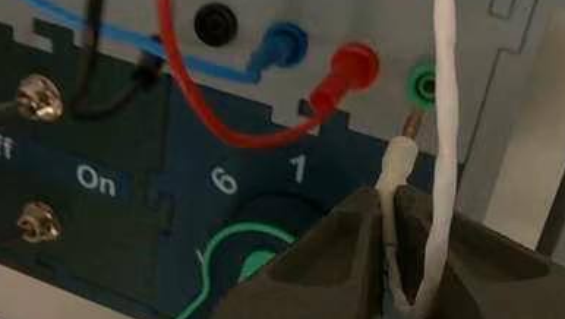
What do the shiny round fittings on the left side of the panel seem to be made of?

They seem to be made of metal.

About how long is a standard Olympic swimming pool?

About 50 metres

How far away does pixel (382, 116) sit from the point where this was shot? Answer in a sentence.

I'd estimate 18.6 centimetres.

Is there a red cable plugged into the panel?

Yes, there is.

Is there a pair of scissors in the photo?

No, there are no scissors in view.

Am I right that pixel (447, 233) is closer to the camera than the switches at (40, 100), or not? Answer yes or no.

Yes

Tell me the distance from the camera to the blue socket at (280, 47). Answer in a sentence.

I'd estimate 17.7 centimetres.

